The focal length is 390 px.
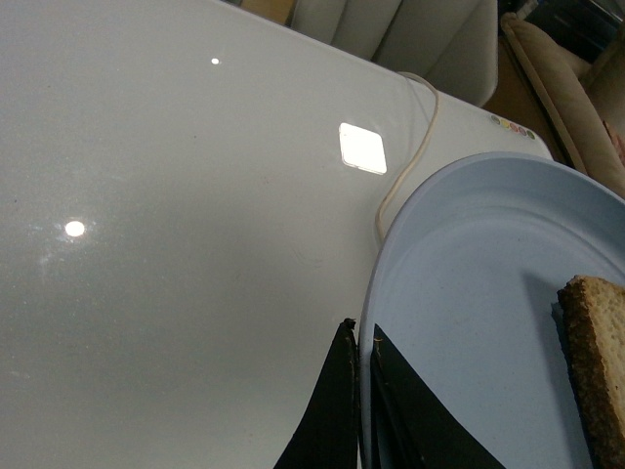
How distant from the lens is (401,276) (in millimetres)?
127

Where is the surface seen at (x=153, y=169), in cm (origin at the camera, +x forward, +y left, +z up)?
(37.9, 15.5, 6.9)

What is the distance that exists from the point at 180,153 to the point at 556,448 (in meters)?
0.385

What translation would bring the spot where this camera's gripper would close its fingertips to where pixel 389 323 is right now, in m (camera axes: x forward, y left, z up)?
(0.017, -0.014, -0.004)

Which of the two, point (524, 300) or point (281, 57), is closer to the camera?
point (524, 300)

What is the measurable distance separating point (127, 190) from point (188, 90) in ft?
0.524

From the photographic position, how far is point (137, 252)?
33.3cm

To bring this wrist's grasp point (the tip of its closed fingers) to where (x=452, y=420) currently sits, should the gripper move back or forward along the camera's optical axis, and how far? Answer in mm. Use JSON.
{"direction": "back", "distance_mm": 34}

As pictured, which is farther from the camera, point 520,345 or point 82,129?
point 82,129

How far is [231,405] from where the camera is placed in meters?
0.312

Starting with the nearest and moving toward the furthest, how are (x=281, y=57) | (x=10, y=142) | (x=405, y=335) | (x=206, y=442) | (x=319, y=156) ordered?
1. (x=405, y=335)
2. (x=206, y=442)
3. (x=10, y=142)
4. (x=319, y=156)
5. (x=281, y=57)

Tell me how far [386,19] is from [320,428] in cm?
85.6

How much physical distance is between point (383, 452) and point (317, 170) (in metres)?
0.420

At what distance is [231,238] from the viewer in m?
0.381

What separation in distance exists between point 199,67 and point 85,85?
0.135 m

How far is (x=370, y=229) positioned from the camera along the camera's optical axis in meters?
0.473

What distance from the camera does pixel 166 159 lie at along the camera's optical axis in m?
0.390

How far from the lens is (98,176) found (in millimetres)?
350

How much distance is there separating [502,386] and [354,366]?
7.3cm

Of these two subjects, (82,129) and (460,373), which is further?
(82,129)

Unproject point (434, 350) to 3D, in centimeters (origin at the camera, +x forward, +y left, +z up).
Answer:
(12.2, -3.8, -3.4)

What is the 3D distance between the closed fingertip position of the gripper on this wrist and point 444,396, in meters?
0.042

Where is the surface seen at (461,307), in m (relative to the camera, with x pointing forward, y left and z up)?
(0.134, -0.051, -0.023)

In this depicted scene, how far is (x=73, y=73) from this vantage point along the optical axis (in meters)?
0.391

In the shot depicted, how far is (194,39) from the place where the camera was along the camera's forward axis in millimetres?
493

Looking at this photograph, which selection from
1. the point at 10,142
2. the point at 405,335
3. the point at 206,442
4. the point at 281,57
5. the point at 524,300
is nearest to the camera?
the point at 405,335

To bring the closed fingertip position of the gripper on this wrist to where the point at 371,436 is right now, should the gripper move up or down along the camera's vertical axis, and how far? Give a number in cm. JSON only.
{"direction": "down", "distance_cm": 2.0}
